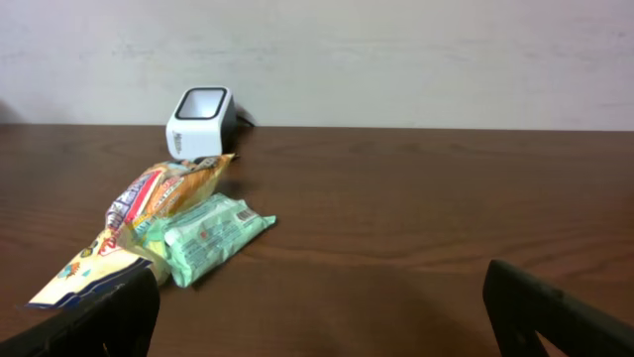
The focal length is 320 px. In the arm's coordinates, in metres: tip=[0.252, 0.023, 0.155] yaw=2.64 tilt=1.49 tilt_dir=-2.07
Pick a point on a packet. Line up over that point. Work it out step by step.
Packet: at (205, 233)
Where the gripper would land: below the picture
Error right in the picture ≈ -0.111 m
Error up in the picture ≈ 0.179 m
Picture right, in the arm's axes = (cos(yaw), sin(yaw)) = (cos(2.64), sin(2.64)) = (-0.877, 0.481)
Picture up, in the arm's axes = (-sin(yaw), cos(yaw)) = (-0.481, -0.877)
Move = error right × picture right + error up × picture up = -0.111 × (-0.877, 0.481) + 0.179 × (-0.481, -0.877) = (0.011, -0.210) m
New position = tip + move = (0.252, 0.023) + (0.011, -0.210) = (0.263, -0.187) m
Distance to move = √(0.011² + (-0.210)²) = 0.210 m
Lined up to begin with (within 0.02 m)? 0.210 ≥ 0.02, so no
